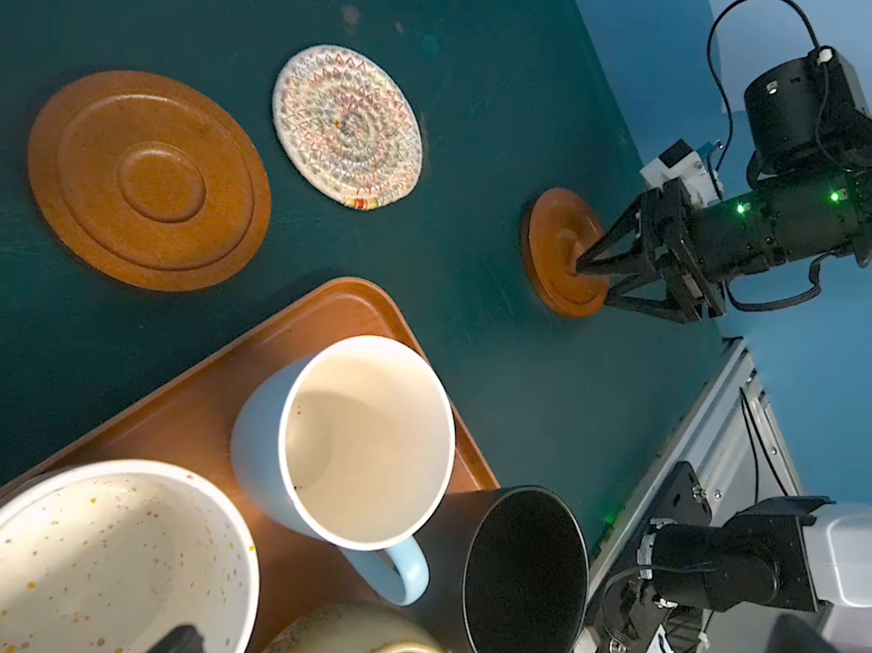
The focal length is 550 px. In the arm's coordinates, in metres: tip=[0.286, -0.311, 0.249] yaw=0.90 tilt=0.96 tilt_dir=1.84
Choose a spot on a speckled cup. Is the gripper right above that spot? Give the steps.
Speckled cup: pixel (113, 553)
Spot straight below the gripper: (191, 549)
Gap right in the image ≈ -0.022 m
Gap up in the image ≈ -0.002 m
Image right, in the arm's axes = (cos(yaw), sin(yaw)) = (cos(0.90), sin(0.90)) = (0.622, 0.783)
Image up, in the arm's axes = (-sin(yaw), cos(yaw)) = (-0.783, 0.622)
Move = gap right * image right + gap up * image up = -0.022 * (0.622, 0.783) + (-0.002) * (-0.783, 0.622) = (-0.012, -0.018) m
Target = tip + move = (0.286, -0.311) + (-0.012, -0.018) = (0.274, -0.329) m
Length of the move = sqrt((-0.012)^2 + (-0.018)^2) = 0.022 m
Lined up (within 0.02 m)? 0.022 >= 0.02, so no
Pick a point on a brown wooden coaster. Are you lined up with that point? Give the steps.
Brown wooden coaster: pixel (146, 170)
Spot straight below the gripper: (191, 549)
Gap right in the image ≈ -0.032 m
Gap up in the image ≈ 0.169 m
Image right, in the arm's axes = (cos(yaw), sin(yaw)) = (cos(0.90), sin(0.90)) = (0.622, 0.783)
Image up, in the arm's axes = (-sin(yaw), cos(yaw)) = (-0.783, 0.622)
Move = gap right * image right + gap up * image up = -0.032 * (0.622, 0.783) + 0.169 * (-0.783, 0.622) = (-0.152, 0.080) m
Target = tip + move = (0.286, -0.311) + (-0.152, 0.080) = (0.134, -0.231) m
Length of the move = sqrt((-0.152)^2 + 0.080^2) = 0.172 m
Lined up (within 0.02 m)? 0.172 >= 0.02, so no
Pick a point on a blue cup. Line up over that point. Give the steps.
Blue cup: pixel (344, 425)
Spot straight below the gripper: (191, 549)
Gap right in the image ≈ 0.073 m
Gap up in the image ≈ 0.051 m
Image right, in the arm's axes = (cos(yaw), sin(yaw)) = (cos(0.90), sin(0.90)) = (0.622, 0.783)
Image up, in the arm's axes = (-sin(yaw), cos(yaw)) = (-0.783, 0.622)
Move = gap right * image right + gap up * image up = 0.073 * (0.622, 0.783) + 0.051 * (-0.783, 0.622) = (0.005, 0.089) m
Target = tip + move = (0.286, -0.311) + (0.005, 0.089) = (0.291, -0.222) m
Length of the move = sqrt(0.005^2 + 0.089^2) = 0.089 m
Lined up before the move (within 0.02 m)? 0.089 >= 0.02, so no
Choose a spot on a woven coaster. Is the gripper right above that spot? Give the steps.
Woven coaster: pixel (339, 108)
Spot straight below the gripper: (191, 549)
Gap right in the image ≈ 0.068 m
Gap up in the image ≈ 0.244 m
Image right, in the arm's axes = (cos(yaw), sin(yaw)) = (cos(0.90), sin(0.90)) = (0.622, 0.783)
Image up, in the arm's axes = (-sin(yaw), cos(yaw)) = (-0.783, 0.622)
Move = gap right * image right + gap up * image up = 0.068 * (0.622, 0.783) + 0.244 * (-0.783, 0.622) = (-0.149, 0.205) m
Target = tip + move = (0.286, -0.311) + (-0.149, 0.205) = (0.137, -0.106) m
Length of the move = sqrt((-0.149)^2 + 0.205^2) = 0.253 m
Lined up (within 0.02 m)? 0.253 >= 0.02, so no
